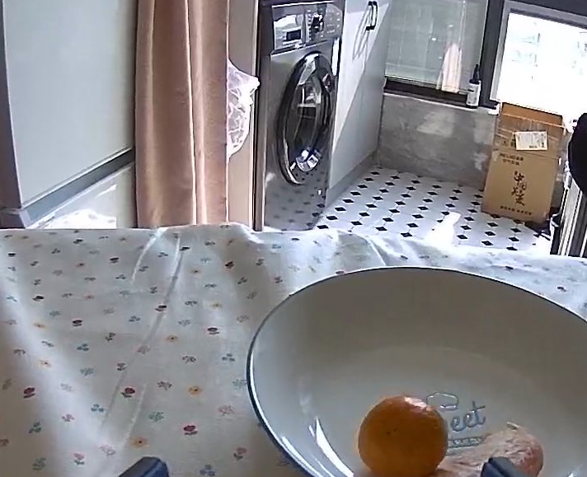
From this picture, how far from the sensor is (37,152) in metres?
0.927

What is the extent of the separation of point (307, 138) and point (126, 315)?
1.654 m

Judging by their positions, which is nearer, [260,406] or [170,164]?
[260,406]

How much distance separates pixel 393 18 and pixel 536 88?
735 millimetres

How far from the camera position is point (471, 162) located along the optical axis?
2.783 m

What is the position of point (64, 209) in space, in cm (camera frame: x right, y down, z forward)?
(-39.2, -5.7, 100.4)

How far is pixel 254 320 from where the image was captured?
386 mm

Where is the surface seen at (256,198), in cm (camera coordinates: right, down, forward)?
(-10.6, -11.5, 176.9)

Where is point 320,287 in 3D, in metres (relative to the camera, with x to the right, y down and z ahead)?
(0.015, 0.028, 0.352)

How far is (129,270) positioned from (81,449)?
0.193m

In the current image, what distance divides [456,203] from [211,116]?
1.556 meters

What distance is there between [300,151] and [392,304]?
64.23 inches

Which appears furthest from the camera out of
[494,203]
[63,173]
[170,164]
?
[494,203]

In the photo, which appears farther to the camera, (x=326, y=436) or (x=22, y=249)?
(x=22, y=249)

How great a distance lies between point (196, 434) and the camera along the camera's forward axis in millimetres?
291

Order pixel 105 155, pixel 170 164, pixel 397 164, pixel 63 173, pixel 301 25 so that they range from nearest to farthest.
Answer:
pixel 63 173, pixel 105 155, pixel 170 164, pixel 301 25, pixel 397 164

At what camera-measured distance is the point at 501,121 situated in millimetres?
2370

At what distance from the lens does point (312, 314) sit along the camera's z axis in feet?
1.111

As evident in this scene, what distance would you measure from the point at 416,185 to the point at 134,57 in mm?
1837

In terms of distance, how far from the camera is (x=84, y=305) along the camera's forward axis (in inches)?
15.49

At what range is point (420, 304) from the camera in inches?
14.35

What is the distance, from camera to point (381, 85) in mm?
2746

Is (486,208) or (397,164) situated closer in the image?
(486,208)
